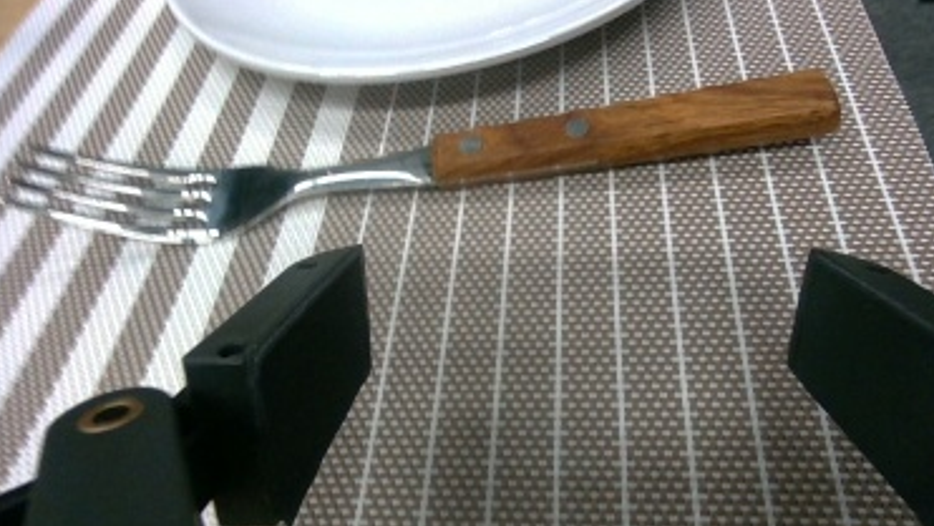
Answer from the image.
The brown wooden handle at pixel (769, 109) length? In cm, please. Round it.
10 centimetres

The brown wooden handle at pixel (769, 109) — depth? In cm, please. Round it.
13 centimetres

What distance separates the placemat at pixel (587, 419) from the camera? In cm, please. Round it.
11 centimetres

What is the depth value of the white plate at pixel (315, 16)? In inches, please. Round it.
7 inches

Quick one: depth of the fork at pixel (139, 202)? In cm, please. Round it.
16 centimetres

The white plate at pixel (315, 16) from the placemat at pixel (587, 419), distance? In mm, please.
159 millimetres

